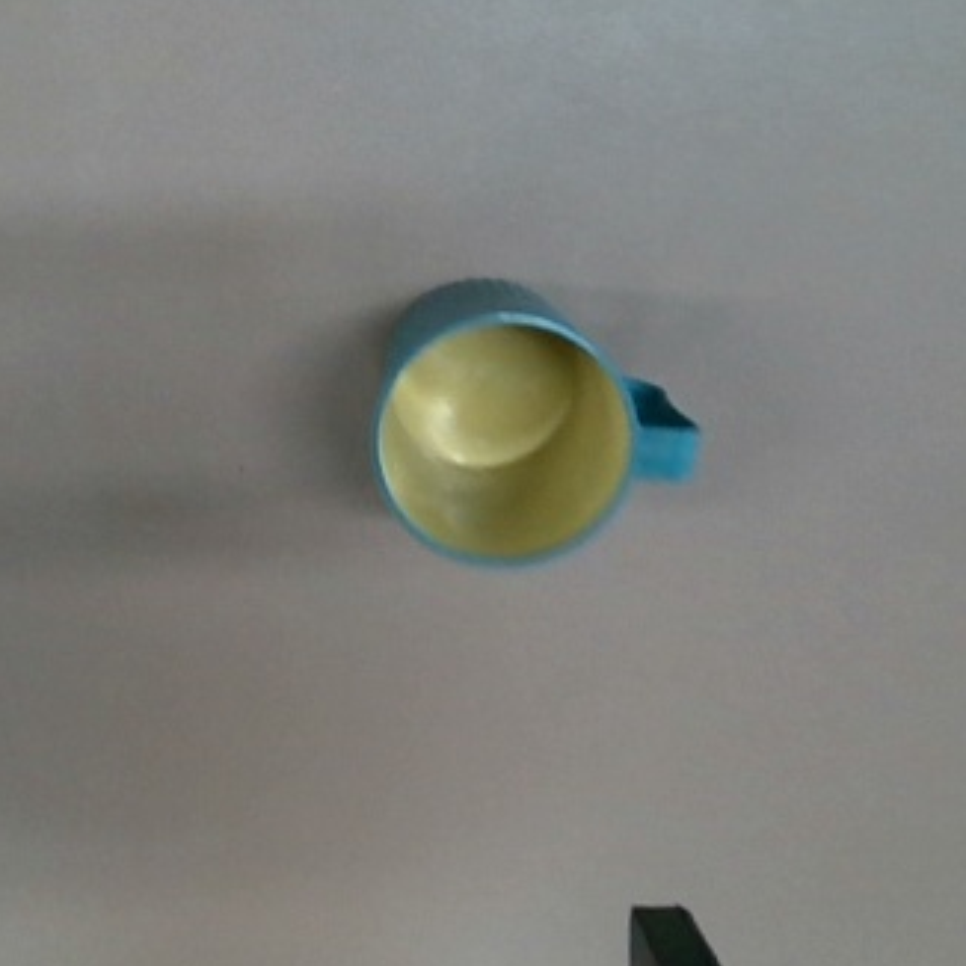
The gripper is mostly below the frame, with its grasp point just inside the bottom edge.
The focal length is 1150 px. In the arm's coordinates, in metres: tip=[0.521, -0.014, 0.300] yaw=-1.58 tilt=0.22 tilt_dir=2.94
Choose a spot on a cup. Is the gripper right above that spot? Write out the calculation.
Cup: at (517, 437)
Where the gripper would land: (364, 417)
Error right in the picture ≈ 0.059 m
Error up in the picture ≈ -0.007 m
Picture right, in the arm's axes = (cos(yaw), sin(yaw)) = (cos(-1.58), sin(-1.58)) = (-0.009, -1.000)
Picture up, in the arm's axes = (-sin(yaw), cos(yaw)) = (1.000, -0.009)
Move = error right * picture right + error up * picture up = 0.059 * (-0.009, -1.000) + (-0.007) * (1.000, -0.009) = (-0.008, -0.059) m
New position = tip + move = (0.521, -0.014) + (-0.008, -0.059) = (0.513, -0.073) m
Distance to move = sqrt((-0.008)^2 + (-0.059)^2) = 0.060 m
Lined up (within 0.02 m)? 0.060 >= 0.02, so no
